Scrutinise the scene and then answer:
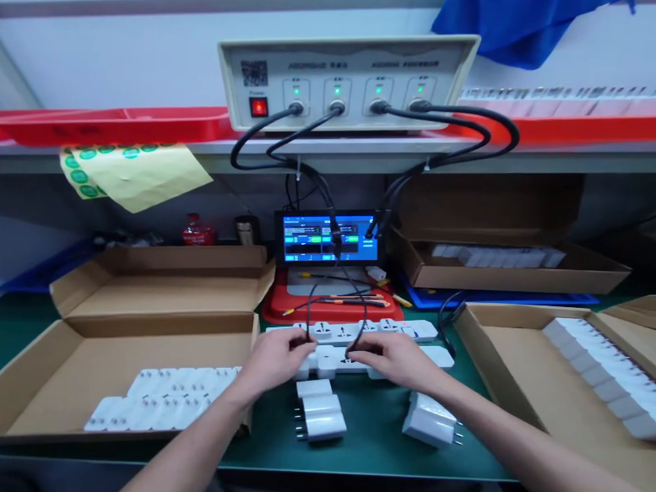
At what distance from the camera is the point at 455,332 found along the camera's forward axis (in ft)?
1.996

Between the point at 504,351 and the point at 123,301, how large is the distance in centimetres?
92.3

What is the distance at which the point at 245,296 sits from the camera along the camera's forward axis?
2.060 ft

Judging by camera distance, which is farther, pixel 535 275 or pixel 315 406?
pixel 535 275

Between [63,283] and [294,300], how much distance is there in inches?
20.39

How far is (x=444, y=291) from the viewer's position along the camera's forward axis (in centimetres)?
74.5

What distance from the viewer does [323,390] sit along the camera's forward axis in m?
0.418

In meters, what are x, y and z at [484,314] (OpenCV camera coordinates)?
(0.334, 0.198, 0.606)

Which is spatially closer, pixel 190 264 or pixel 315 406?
pixel 315 406

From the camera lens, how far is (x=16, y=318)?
73.6 centimetres

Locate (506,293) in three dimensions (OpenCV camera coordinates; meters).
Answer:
(0.439, 0.161, 0.711)

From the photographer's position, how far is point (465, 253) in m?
0.806

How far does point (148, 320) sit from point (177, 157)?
1.555 ft

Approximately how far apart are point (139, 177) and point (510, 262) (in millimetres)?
908

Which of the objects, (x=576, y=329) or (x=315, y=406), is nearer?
(x=315, y=406)

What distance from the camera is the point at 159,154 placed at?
38.1cm

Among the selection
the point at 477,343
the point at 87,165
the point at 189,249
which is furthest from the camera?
the point at 189,249

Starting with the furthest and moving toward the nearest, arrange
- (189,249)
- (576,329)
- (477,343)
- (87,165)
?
(189,249), (576,329), (477,343), (87,165)

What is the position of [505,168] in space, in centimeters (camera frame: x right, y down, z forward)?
(25.3, -14.5, 43.6)

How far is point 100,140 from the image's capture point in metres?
0.383

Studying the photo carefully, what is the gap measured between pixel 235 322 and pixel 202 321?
7.6cm

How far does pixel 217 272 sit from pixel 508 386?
0.673 m

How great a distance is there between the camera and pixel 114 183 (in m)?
0.374
